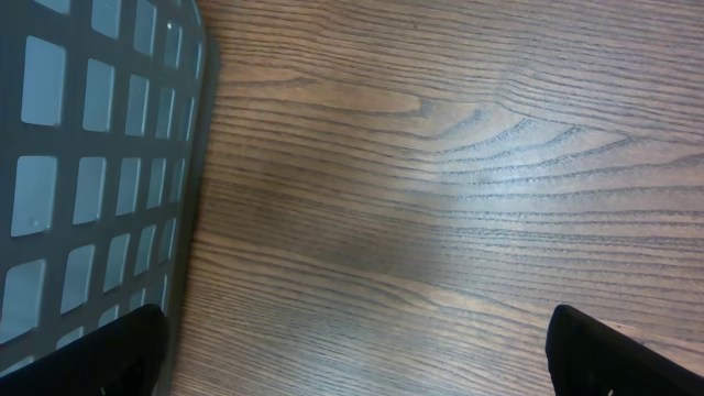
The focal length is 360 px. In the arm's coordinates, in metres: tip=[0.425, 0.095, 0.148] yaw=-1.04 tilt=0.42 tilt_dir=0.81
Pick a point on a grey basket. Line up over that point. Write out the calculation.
Grey basket: pixel (106, 59)
Going straight down, the gripper lands at: (379, 236)
Offset right in the image ≈ -0.101 m
Offset up in the image ≈ 0.084 m
Image right, in the arm's axes = (cos(yaw), sin(yaw)) = (cos(-1.04), sin(-1.04)) = (0.506, -0.862)
Image up, in the arm's axes = (-sin(yaw), cos(yaw)) = (0.862, 0.506)
Move = offset right * image right + offset up * image up = -0.101 * (0.506, -0.862) + 0.084 * (0.862, 0.506) = (0.021, 0.130) m
Target = tip + move = (0.425, 0.095) + (0.021, 0.130) = (0.446, 0.225) m
Length of the move = sqrt(0.021^2 + 0.130^2) = 0.132 m
Lined up to begin with (within 0.02 m)? 0.132 >= 0.02, so no
